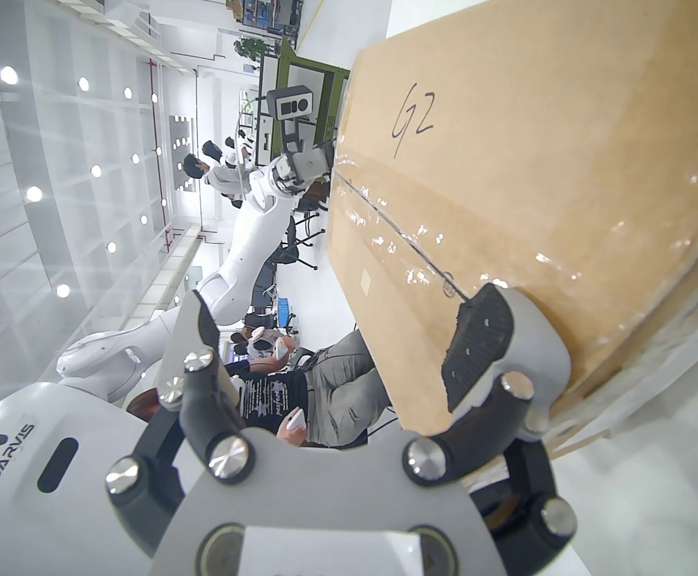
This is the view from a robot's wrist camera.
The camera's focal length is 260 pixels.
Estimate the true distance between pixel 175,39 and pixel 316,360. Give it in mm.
Approx. 7066 mm
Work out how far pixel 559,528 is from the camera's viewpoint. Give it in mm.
Approx. 53 mm
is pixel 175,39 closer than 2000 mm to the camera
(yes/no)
No
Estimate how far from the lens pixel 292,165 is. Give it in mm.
Approx. 369 mm
